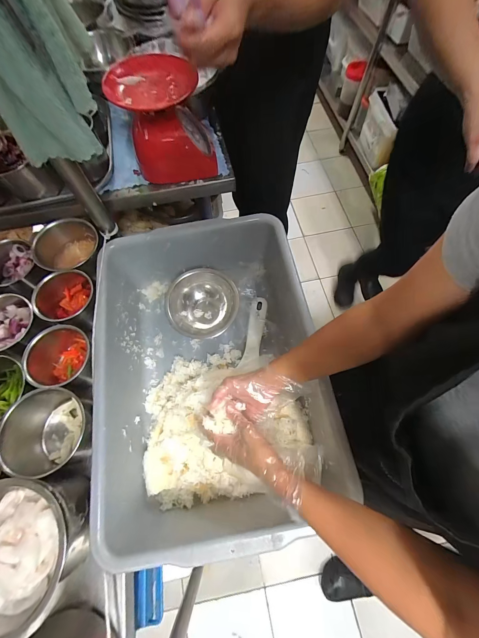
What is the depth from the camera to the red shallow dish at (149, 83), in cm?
47.1
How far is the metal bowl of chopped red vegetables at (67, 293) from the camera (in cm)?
55.6
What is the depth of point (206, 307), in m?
0.60
